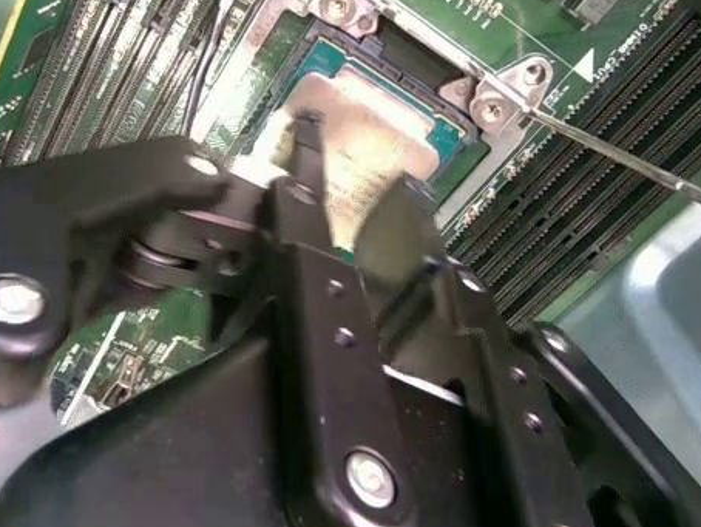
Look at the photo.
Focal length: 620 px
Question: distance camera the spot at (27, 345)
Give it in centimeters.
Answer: 6.0 centimeters

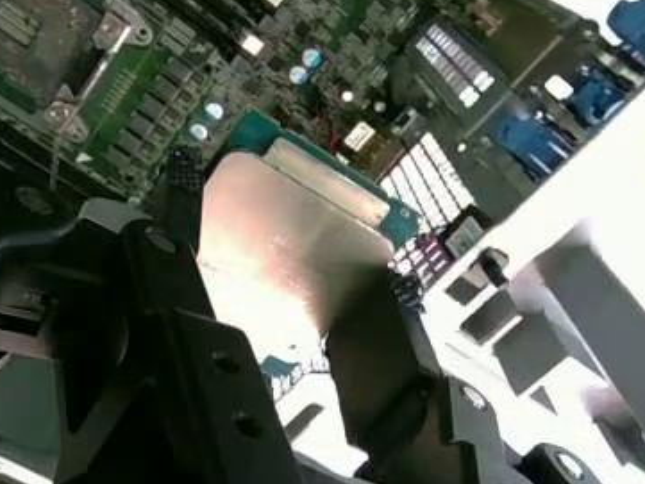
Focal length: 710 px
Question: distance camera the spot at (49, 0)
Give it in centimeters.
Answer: 29.7 centimeters

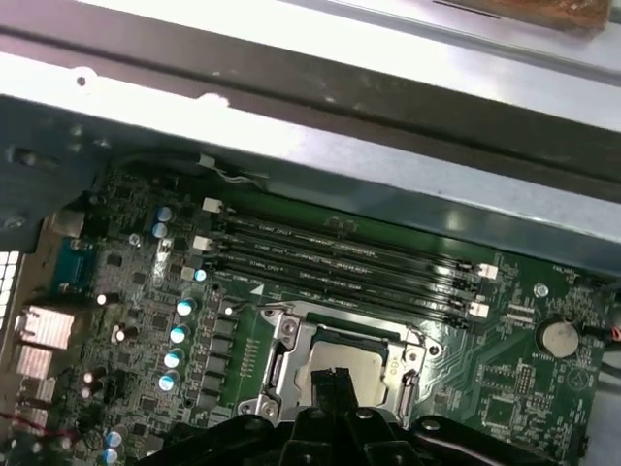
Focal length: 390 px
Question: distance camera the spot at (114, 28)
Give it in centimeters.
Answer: 6.5 centimeters

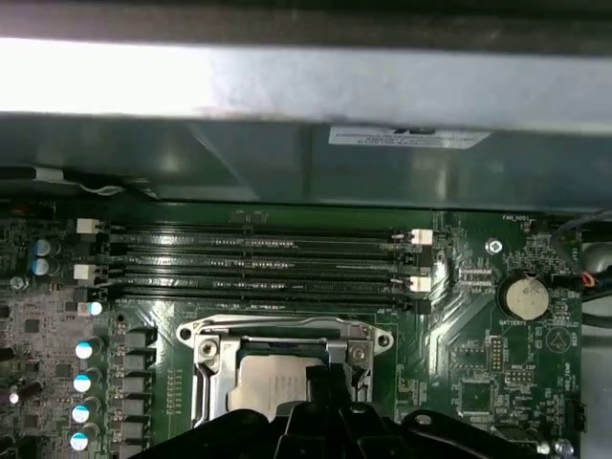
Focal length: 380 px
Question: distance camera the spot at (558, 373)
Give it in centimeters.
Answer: 18.0 centimeters

